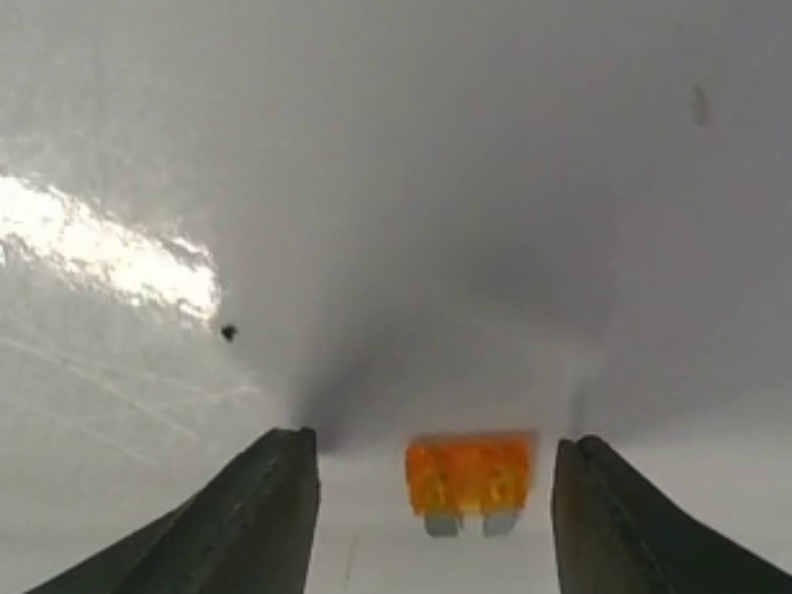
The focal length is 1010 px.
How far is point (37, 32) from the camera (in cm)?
11.9
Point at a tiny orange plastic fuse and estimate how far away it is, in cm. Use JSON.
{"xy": [464, 477], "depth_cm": 15.5}
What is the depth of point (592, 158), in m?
0.13
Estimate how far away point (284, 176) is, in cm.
13.0
